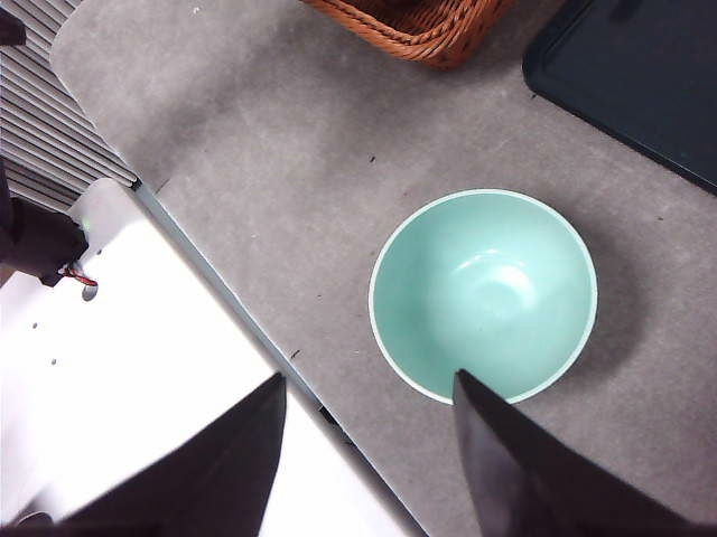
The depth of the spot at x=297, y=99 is 43.5 centimeters.
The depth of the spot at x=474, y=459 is 10.3 centimeters.
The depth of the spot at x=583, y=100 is 33.0 centimeters.
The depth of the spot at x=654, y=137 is 30.5 centimeters.
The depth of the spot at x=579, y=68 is 33.8 centimeters.
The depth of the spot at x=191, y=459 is 8.3 centimeters.
